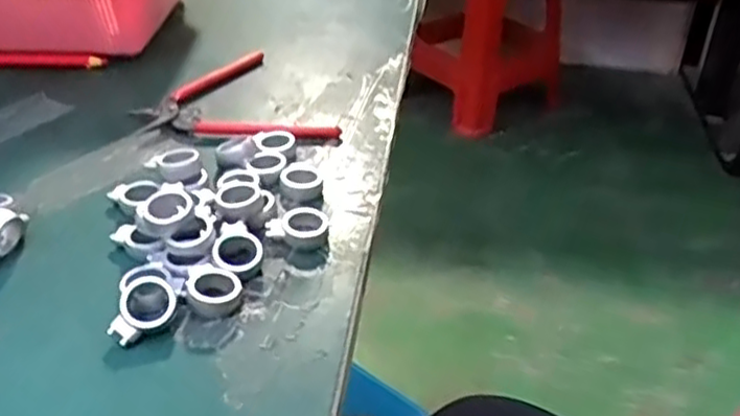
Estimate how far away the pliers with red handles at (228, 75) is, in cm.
54.6
